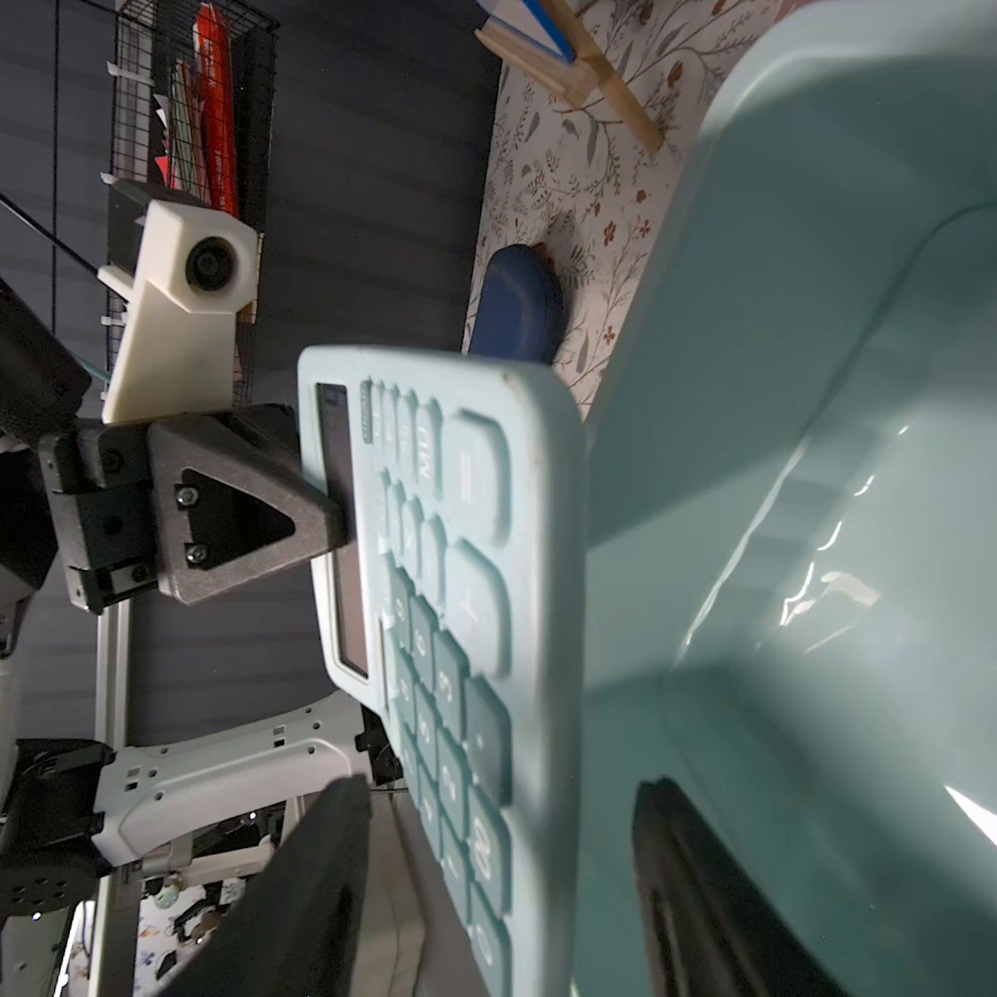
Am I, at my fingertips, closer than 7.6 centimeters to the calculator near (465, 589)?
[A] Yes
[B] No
[A] Yes
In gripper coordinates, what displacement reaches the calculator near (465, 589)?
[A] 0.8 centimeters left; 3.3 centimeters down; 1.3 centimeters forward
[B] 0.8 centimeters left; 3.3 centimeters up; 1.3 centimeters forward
[B] 0.8 centimeters left; 3.3 centimeters up; 1.3 centimeters forward
